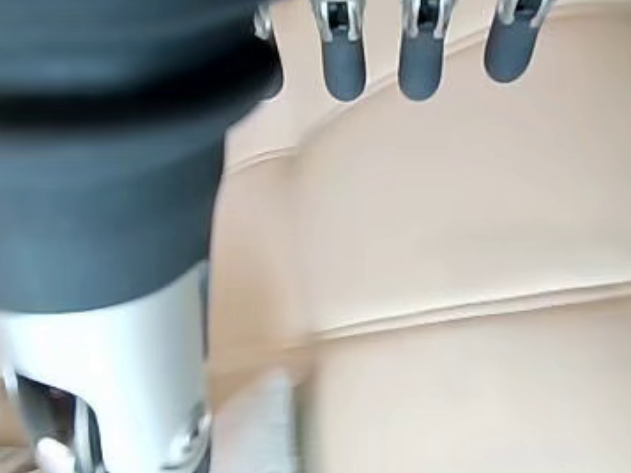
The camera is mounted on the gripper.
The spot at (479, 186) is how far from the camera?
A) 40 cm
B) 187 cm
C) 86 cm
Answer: A) 40 cm
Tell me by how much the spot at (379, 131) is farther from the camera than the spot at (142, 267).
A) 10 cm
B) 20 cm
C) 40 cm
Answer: C) 40 cm
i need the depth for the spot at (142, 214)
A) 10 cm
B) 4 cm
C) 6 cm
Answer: C) 6 cm
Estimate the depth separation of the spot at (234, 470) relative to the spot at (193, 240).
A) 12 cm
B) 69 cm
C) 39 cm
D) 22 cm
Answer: C) 39 cm
